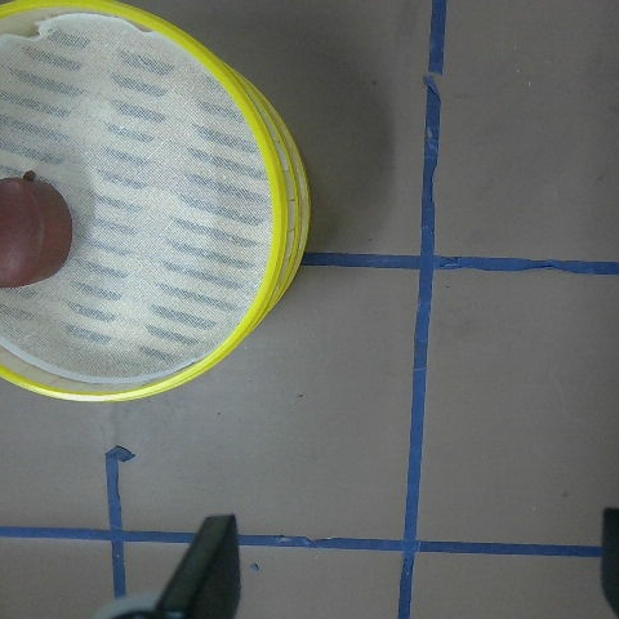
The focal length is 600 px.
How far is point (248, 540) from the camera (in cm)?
50.1
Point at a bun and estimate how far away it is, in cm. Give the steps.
Location: (19, 232)
Edges: (20, 286), (26, 173)
Span in the image = sqrt((26 - 20)^2 + (286 - 173)^2) = 113 px
Real span: about 6.6 cm
Distance from the camera = focal length * real span / span in the image = 600 * 6.6 / 113 = 35.0 cm
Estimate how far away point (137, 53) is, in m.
0.33
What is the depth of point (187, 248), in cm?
35.9
